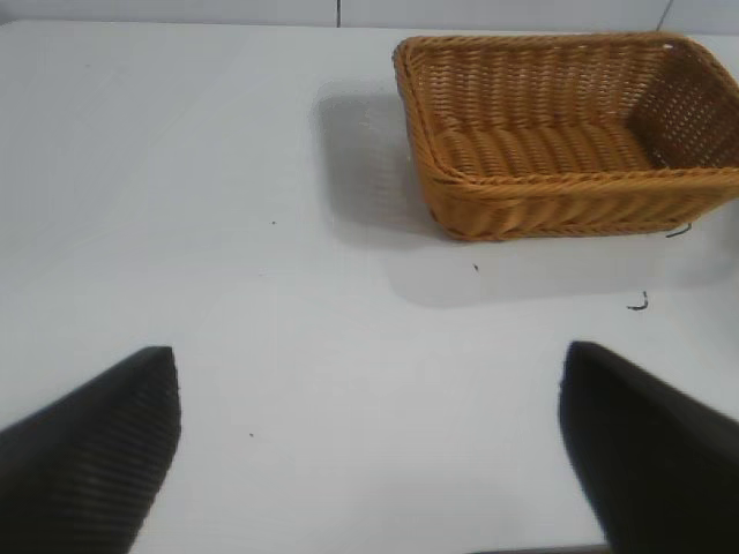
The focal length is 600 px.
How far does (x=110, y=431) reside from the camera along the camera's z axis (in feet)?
0.31

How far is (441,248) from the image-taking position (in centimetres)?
47.1

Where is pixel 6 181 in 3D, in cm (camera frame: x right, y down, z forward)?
(-30.0, -6.5, 48.8)

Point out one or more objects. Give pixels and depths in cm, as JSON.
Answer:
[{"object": "basket", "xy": [554, 195], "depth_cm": 40.6}]

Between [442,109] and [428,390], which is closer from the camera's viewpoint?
[428,390]

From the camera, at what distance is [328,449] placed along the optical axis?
367 mm

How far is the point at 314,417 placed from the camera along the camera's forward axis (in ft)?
1.25

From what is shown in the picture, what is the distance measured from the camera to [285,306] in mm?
430

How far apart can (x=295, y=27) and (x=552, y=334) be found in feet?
1.49

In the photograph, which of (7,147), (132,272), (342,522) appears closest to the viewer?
(342,522)

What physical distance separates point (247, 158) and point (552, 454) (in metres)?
0.34

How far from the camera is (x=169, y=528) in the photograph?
0.34 metres

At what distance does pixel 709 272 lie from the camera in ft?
1.57

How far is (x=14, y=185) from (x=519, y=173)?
16.42 inches

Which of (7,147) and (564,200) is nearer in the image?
(564,200)

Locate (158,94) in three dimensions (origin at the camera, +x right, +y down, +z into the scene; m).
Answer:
(-0.210, -0.161, 0.577)

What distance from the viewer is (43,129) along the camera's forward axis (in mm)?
532

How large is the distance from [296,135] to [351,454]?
30.7 cm
